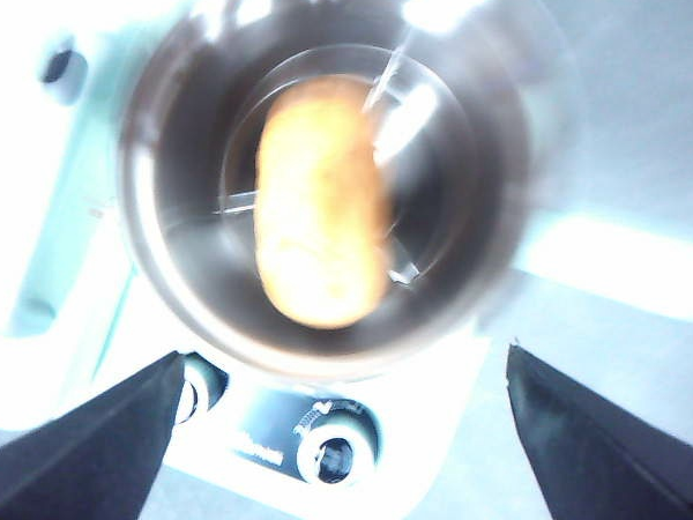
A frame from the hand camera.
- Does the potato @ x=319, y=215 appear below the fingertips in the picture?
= no
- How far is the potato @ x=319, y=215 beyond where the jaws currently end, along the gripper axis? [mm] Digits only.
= 73
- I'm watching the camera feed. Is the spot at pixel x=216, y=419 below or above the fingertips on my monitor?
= below
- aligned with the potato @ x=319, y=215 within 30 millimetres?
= yes
